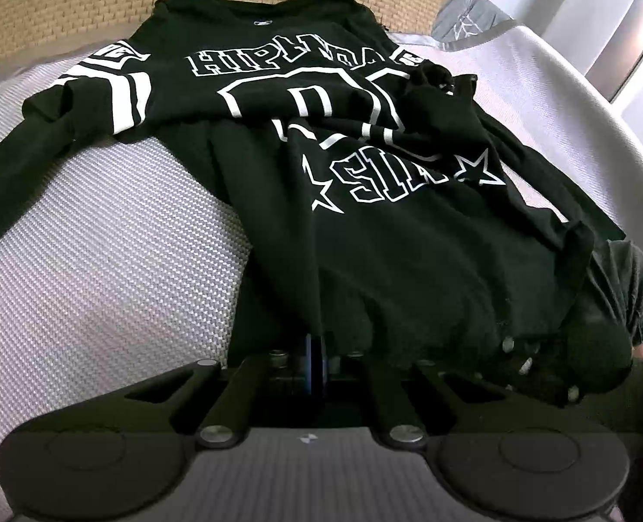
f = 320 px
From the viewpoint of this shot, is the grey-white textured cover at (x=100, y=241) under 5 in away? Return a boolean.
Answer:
false
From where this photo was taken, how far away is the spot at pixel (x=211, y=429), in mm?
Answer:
about 59 mm
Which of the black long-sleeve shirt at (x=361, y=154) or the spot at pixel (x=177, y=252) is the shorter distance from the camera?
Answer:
the spot at pixel (x=177, y=252)
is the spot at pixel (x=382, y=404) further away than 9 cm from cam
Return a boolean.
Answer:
false
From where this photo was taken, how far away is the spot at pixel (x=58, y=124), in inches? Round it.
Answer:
about 7 in
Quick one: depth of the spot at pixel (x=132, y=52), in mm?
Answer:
about 271 mm
